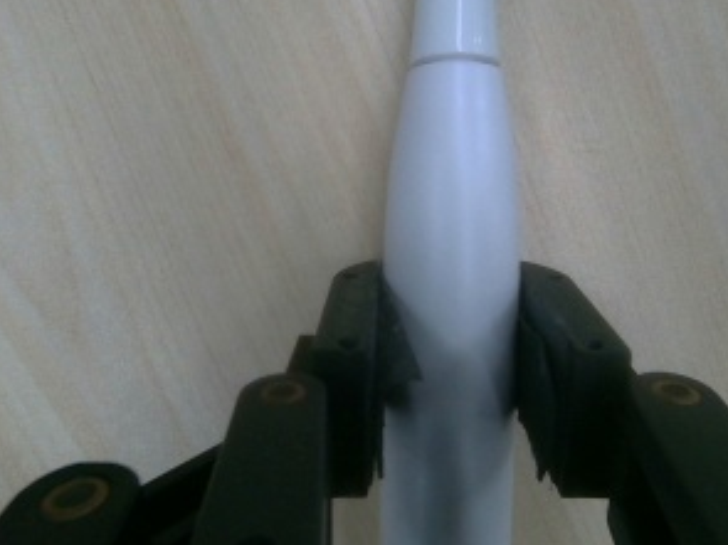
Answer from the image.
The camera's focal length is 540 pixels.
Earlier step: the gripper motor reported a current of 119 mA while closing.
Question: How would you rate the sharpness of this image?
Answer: It is rather soft and slightly blurry, with little fine detail.

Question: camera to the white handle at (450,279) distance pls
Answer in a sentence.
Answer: Measured from the camera, the white handle at (450,279) is 0.082 m away.

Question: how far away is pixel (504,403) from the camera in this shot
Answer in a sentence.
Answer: The estimated depth of pixel (504,403) from the camera is 0.086 m.

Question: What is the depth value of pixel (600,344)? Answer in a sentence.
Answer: The distance from the camera to pixel (600,344) is 0.071 m.

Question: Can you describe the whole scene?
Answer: A smooth whitish object with a narrower top section runs vertically through the right half of the view, held between two dark gripper fingers. Behind it is a light surface with a diagonal wood-grain pattern. No other loose items are visible.

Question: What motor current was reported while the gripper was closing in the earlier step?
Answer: The reported motor current was 119 mA.

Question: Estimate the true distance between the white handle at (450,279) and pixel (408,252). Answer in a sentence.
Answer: The segment joining the white handle at (450,279) and pixel (408,252) has a length of 0.008 m.

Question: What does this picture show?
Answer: A dark two-fingered gripper is closed around a smooth, pale, elongated object above a light wood-grain surface.

